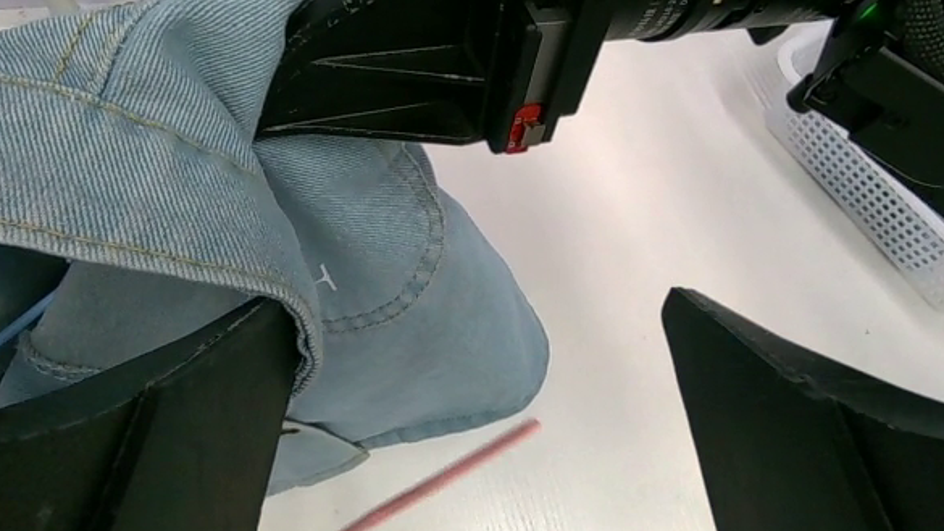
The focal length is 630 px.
To line up with the denim garment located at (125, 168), the gripper must shift left.
